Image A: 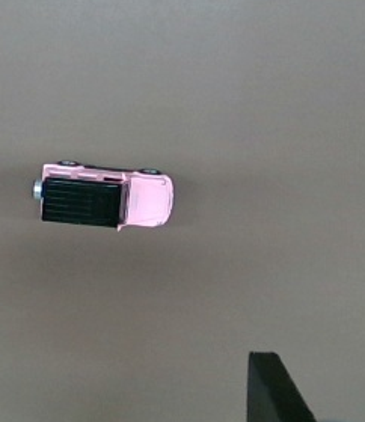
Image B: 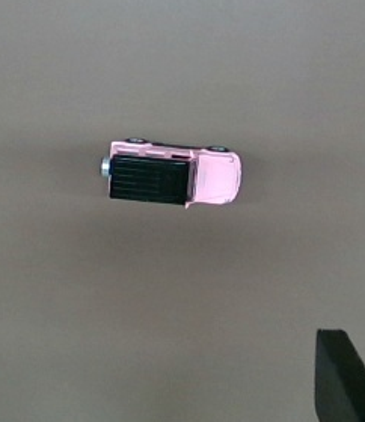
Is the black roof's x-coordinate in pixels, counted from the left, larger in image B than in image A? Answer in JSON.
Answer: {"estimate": "yes"}
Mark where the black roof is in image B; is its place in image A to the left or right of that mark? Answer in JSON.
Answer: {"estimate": "left"}
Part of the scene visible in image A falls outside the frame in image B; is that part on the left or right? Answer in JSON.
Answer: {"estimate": "right"}
